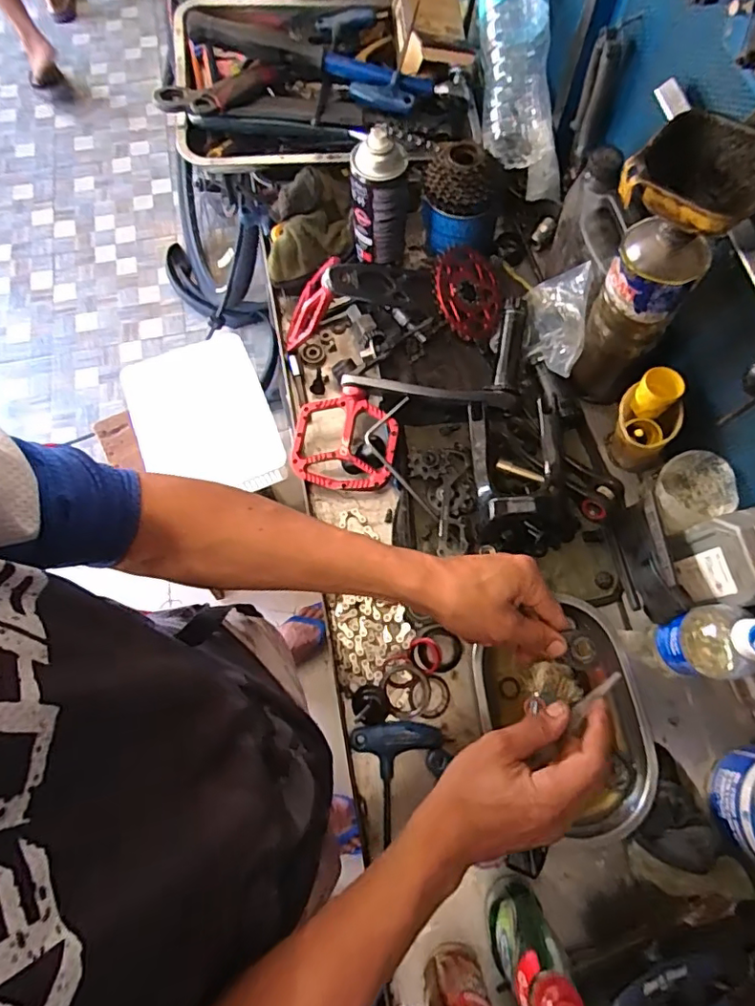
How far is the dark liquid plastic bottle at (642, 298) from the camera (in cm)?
56.3
